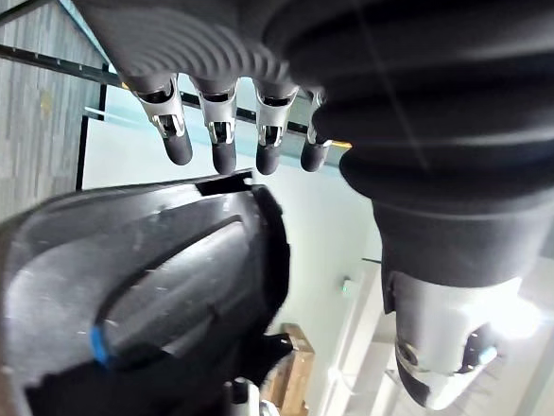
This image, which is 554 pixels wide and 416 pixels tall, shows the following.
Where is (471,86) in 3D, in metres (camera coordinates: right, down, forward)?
(0.031, -0.019, 0.045)

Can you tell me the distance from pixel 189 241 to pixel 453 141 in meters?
0.151

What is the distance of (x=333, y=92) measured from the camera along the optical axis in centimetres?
6.5

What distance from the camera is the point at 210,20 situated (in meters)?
0.066

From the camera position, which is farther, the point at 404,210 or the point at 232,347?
the point at 232,347

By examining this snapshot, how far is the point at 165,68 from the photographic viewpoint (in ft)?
0.308

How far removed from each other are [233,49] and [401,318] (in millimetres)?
88

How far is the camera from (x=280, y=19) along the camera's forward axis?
0.061 metres

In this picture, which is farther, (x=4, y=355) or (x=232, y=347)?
(x=232, y=347)

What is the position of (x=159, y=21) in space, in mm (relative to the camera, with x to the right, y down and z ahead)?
(-28, -45, 68)

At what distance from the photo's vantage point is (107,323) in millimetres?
132

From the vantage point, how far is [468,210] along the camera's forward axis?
4.8cm

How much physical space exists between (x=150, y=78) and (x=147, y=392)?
145mm

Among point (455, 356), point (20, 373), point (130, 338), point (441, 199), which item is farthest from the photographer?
point (130, 338)

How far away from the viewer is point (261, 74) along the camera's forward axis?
0.301ft

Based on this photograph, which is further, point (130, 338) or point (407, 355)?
point (130, 338)

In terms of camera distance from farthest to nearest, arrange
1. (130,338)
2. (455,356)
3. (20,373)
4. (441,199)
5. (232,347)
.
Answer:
(232,347), (130,338), (20,373), (455,356), (441,199)

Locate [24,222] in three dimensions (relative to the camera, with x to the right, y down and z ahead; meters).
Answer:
(-0.093, 0.005, 0.104)

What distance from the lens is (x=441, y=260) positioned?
6.0 cm

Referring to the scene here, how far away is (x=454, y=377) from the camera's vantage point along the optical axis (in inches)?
3.39

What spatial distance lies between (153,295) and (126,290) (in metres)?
0.015

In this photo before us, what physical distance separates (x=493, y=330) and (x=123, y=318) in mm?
148

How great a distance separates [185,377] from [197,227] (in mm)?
85
